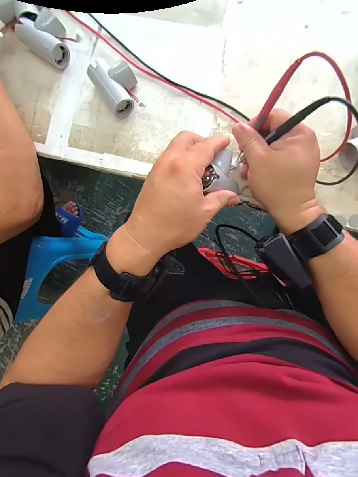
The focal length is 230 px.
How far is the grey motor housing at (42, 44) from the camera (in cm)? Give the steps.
Endpoints: (15, 25), (69, 62)
True size ≈ 9.8 cm
Size in pixels = √((69 − 15)² + (62 − 25)²) = 65 px
Distance = focal length × true size / size in pixels = 230 × 9.8 / 65 = 34.7 cm
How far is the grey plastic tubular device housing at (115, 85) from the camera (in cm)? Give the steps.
Endpoints: (97, 58), (132, 112)
True size ≈ 9.3 cm
Size in pixels = √((132 − 97)² + (112 − 58)²) = 64 px
Distance = focal length × true size / size in pixels = 230 × 9.3 / 64 = 33.4 cm
